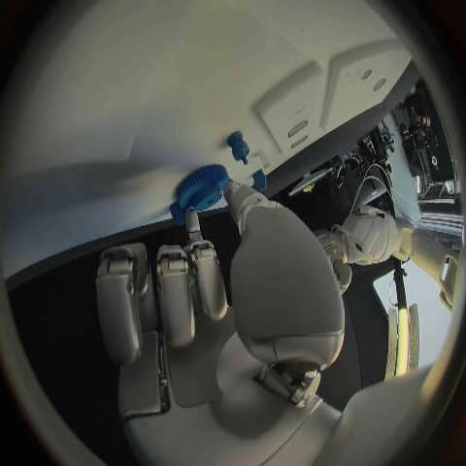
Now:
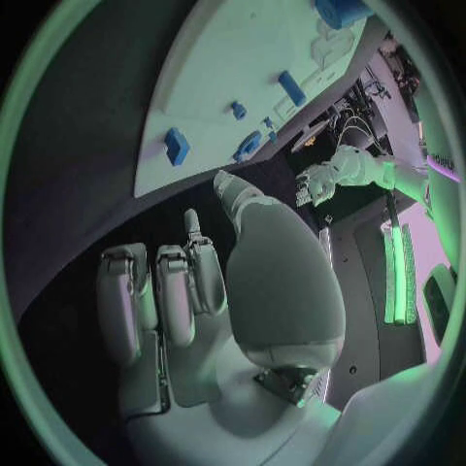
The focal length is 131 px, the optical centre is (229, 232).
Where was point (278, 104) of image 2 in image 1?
[262, 98]
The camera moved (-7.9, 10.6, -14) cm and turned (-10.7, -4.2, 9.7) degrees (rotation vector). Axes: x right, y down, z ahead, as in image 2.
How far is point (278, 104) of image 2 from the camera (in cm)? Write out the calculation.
Match in image 1: (262, 98)
Lens distortion: too large to triangulate
Estimated depth ~ 19.4 cm
